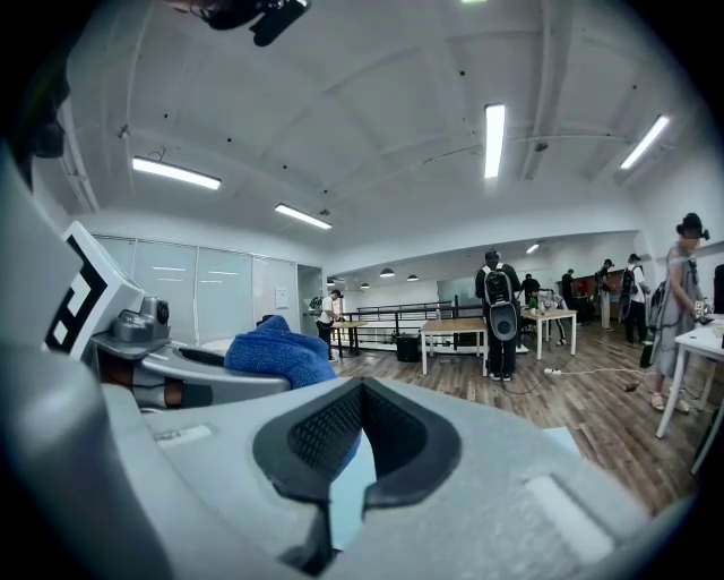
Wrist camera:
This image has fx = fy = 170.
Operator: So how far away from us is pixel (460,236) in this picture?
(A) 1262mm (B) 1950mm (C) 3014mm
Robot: C
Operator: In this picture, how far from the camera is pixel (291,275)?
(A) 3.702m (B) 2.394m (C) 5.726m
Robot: A
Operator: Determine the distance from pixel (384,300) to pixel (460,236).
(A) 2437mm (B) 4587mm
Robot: B
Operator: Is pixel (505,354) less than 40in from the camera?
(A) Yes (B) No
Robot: B
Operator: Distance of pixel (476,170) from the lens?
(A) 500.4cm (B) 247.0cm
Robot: B
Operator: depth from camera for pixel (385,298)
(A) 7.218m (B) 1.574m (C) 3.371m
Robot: A
